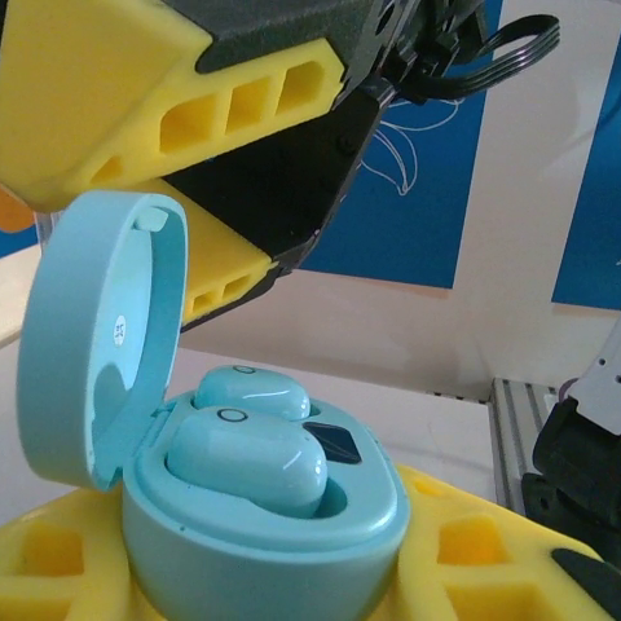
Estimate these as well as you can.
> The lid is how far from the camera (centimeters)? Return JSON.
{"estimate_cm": 5.7}
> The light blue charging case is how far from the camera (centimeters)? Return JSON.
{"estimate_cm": 5.4}
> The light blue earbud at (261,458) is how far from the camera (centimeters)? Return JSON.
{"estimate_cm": 6.2}
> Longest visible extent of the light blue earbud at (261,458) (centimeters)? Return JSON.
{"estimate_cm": 2.0}
